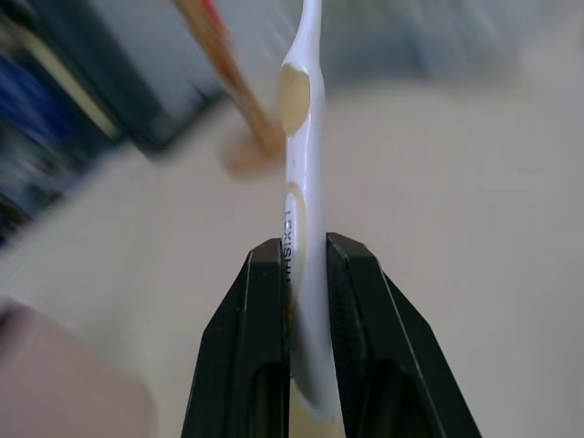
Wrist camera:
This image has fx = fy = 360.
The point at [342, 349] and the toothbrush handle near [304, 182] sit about 0.042 meters from each other.
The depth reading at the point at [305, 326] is 0.078 meters.
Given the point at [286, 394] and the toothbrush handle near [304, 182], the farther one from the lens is the toothbrush handle near [304, 182].
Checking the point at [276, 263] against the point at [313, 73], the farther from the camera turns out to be the point at [313, 73].
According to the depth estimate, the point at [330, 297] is 0.081 meters from the camera.
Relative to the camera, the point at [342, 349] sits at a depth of 0.070 meters.
